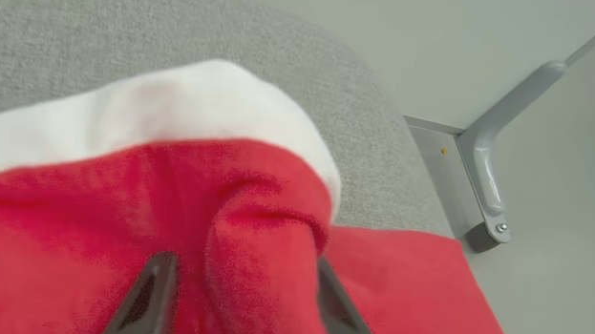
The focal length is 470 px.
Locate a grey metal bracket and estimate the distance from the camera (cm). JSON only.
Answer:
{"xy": [480, 138], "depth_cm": 87.7}

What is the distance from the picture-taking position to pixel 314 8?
613mm

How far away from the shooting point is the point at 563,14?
721 millimetres

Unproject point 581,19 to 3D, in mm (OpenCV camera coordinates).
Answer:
(383, -198, 735)

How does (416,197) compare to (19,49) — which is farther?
(416,197)

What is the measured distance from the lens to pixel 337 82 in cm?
28.1

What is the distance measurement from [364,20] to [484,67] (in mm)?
229

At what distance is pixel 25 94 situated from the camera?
0.521ft

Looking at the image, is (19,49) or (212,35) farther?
(212,35)

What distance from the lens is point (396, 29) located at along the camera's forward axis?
67.3cm

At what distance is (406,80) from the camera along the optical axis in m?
0.753

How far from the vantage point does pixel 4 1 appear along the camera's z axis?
0.183m

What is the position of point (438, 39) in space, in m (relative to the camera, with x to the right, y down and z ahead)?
(0.188, -0.170, 0.704)

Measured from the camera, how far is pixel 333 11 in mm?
626

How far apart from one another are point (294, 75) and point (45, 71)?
0.431 feet

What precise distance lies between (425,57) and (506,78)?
16.0cm

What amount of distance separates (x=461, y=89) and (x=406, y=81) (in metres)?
0.100
